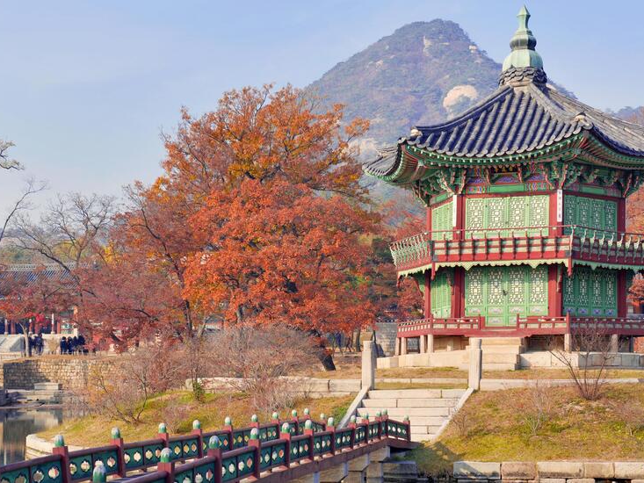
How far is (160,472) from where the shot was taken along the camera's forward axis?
15169mm

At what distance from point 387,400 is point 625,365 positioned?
9713 millimetres

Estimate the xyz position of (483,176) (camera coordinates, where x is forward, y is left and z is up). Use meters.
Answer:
(39.66, -5.57, 2.23)

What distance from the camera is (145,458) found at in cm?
1951

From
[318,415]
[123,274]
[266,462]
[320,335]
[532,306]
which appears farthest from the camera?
[123,274]

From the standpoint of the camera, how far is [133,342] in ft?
175

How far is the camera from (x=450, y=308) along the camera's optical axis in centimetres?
4019

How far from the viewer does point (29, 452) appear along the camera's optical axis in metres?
37.1

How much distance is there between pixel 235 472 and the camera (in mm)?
18483

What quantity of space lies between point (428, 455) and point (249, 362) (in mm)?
7662

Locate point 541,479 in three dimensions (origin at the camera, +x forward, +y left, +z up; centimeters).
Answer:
(2643, -505, -548)

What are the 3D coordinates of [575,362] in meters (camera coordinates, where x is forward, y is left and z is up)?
(36.38, -8.03, -3.82)

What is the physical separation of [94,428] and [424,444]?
39.5ft

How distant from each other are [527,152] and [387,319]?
90.3ft

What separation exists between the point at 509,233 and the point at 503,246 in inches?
35.2

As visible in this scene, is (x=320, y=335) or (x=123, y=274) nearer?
(x=320, y=335)

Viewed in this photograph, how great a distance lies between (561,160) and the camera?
38.4 meters

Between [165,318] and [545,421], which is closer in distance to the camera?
[545,421]

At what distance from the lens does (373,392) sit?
109 feet

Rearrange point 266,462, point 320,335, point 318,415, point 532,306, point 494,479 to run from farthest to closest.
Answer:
1. point 320,335
2. point 532,306
3. point 318,415
4. point 494,479
5. point 266,462

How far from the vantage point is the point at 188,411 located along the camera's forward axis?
3503 centimetres

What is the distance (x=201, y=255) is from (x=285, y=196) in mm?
4297

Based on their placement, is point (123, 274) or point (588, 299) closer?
point (588, 299)
